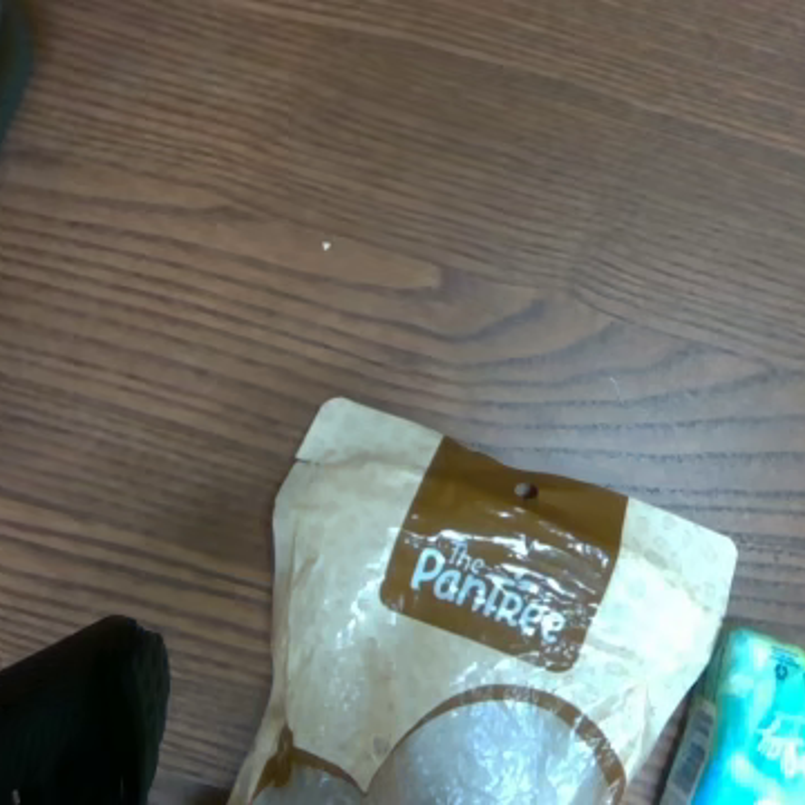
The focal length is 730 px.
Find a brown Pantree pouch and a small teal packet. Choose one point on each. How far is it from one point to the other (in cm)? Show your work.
Brown Pantree pouch: pixel (499, 600), depth ~ 22.9 cm
Small teal packet: pixel (768, 752), depth ~ 22.9 cm
Gap across the image ~ 9.8 cm
Depth gap = 22.9 - 22.9 = 0.0 cm
Total distance = sqrt(gap across the image**2 + depth gap**2) = sqrt(9.8**2 + 0.0**2) = 9.8 cm
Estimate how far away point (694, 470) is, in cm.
27.0
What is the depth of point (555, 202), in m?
0.282
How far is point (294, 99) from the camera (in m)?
0.278
